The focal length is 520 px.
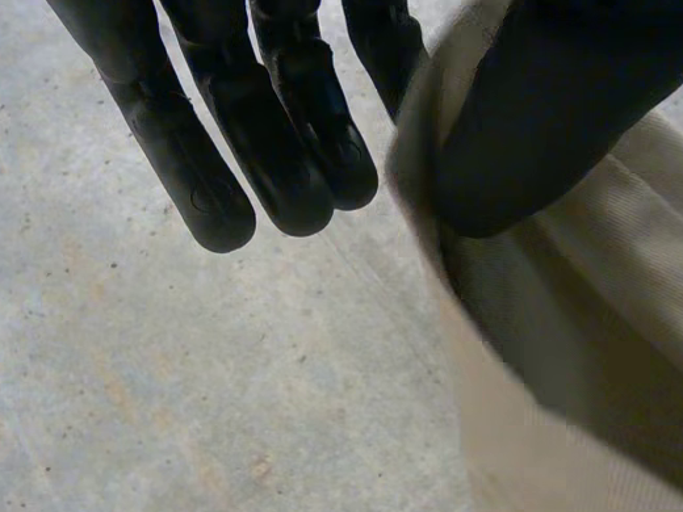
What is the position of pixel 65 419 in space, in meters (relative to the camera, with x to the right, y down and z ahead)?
(-0.342, 0.203, 0.651)

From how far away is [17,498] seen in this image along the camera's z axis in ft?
2.05

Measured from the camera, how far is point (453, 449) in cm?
64.4

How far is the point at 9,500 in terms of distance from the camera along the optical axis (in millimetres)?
624

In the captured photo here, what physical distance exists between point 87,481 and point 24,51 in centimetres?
64.8

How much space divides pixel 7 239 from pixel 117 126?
0.22 metres

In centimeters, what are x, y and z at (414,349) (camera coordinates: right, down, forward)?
(9.6, 12.4, 68.1)

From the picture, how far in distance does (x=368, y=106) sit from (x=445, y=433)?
48.5 centimetres

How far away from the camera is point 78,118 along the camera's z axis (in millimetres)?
776

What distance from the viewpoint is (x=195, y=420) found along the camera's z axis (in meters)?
0.65

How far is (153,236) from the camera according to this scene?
28.46 inches

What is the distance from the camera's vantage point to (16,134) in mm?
767

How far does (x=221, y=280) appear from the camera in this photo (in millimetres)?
706

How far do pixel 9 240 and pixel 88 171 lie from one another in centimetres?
14.0

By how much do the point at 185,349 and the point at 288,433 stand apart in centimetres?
17.1

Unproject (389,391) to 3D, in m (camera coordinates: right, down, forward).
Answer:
(0.062, 0.174, 0.665)

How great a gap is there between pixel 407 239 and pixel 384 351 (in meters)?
0.16

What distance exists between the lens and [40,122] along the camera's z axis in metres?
0.77
